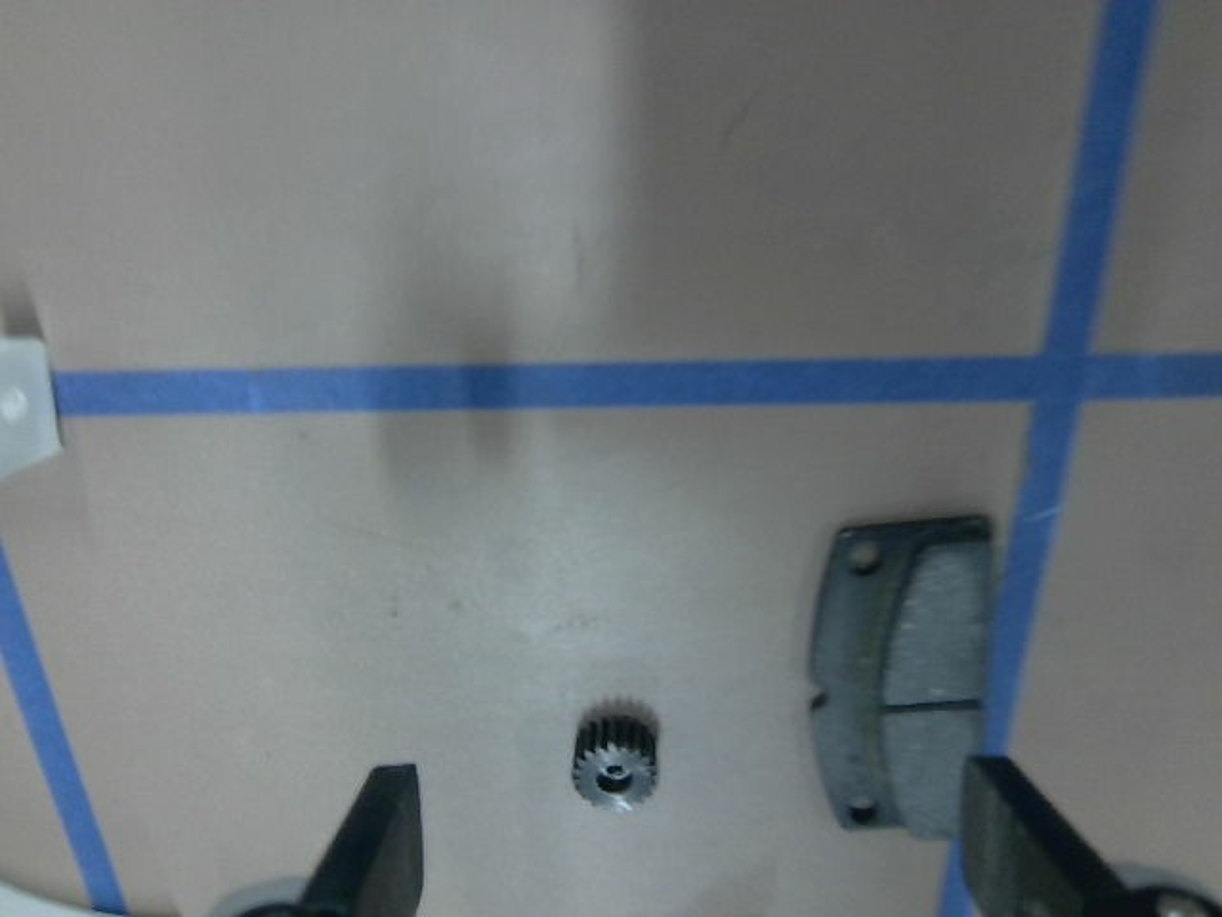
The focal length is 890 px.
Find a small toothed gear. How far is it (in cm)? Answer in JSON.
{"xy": [617, 746], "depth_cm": 21.7}
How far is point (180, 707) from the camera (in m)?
0.225
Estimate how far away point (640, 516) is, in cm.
20.2
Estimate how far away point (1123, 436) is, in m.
0.192
